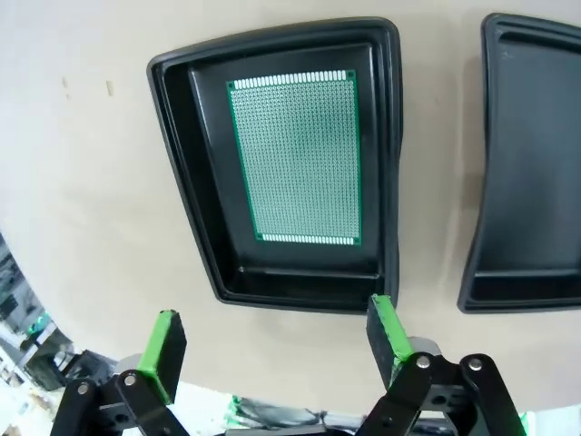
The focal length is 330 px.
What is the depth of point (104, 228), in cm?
29.3
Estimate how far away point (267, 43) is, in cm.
14.7
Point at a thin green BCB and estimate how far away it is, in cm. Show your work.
Position in the image: (299, 157)
Edge pixels: (241, 165), (359, 157)
Size in pixels = sqrt((359 - 241)^2 + (165 - 157)^2) = 118 px
True size ≈ 7.9 cm
Depth = focal length * true size / size in pixels = 330 * 7.9 / 118 = 22.1 cm
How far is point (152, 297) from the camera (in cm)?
33.2
